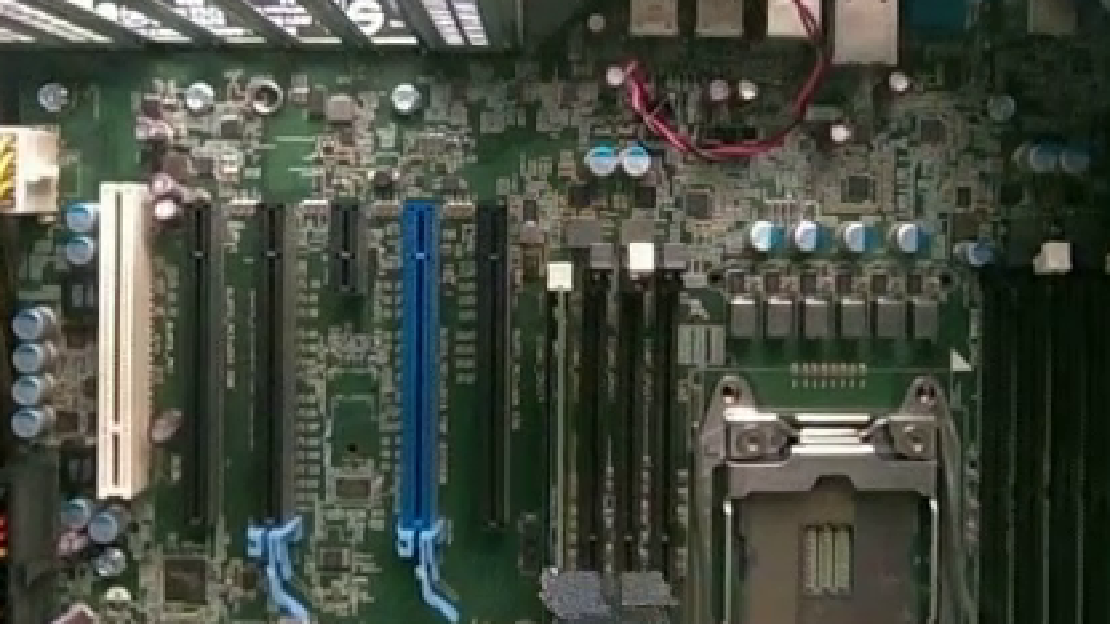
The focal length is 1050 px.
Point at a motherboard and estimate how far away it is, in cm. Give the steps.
Location: (401, 345)
Edge pixels: (20, 432), (980, 329)
Span in pixels = sqrt((980 - 20)**2 + (432 - 329)**2) = 966 px
Real span ~ 27.5 cm
Distance = focal length * real span / span in pixels = 1050 * 27.5 / 966 = 29.9 cm
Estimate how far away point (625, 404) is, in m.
0.301
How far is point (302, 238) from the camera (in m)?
0.302
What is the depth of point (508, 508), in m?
0.298
